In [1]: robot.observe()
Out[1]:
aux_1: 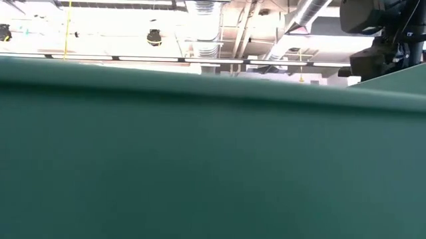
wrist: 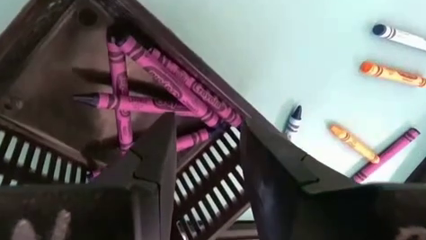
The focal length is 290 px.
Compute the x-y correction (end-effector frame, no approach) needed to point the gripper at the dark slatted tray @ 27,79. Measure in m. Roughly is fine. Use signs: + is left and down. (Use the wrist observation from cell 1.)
0.09, 0.00
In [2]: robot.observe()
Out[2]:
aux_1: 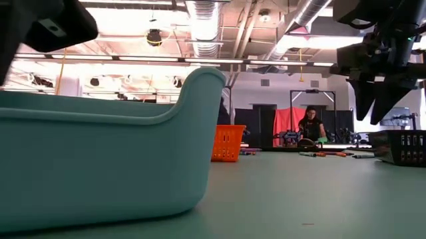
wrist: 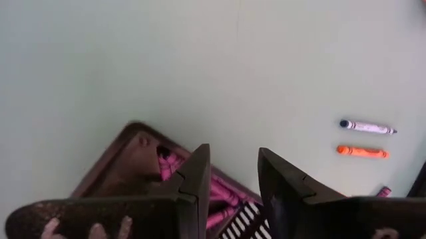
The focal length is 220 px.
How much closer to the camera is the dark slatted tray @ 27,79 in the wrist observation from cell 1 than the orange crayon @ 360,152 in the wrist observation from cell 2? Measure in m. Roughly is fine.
0.10
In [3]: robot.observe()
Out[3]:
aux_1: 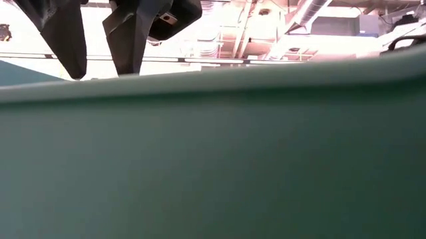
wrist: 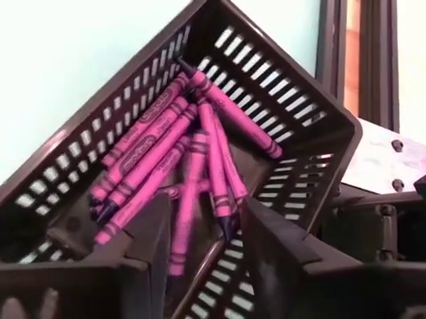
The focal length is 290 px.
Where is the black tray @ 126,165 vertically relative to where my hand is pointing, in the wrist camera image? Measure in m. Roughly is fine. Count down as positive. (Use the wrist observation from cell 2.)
0.04
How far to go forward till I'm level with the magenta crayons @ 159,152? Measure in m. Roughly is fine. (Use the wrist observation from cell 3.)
0.05
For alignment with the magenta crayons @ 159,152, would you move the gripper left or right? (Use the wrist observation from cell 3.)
left
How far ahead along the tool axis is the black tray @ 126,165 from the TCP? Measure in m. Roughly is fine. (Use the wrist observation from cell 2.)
0.05
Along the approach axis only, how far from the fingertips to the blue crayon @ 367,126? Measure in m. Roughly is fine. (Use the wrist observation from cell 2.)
0.13
